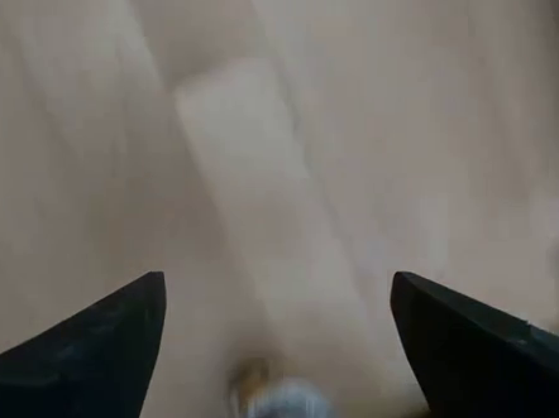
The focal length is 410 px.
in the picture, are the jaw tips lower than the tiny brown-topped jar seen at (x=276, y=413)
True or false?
false

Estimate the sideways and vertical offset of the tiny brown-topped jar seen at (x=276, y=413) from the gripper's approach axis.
right by 0.4 centimeters, down by 8.9 centimeters

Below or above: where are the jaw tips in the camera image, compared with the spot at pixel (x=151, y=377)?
above

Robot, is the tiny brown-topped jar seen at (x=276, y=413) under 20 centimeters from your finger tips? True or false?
true

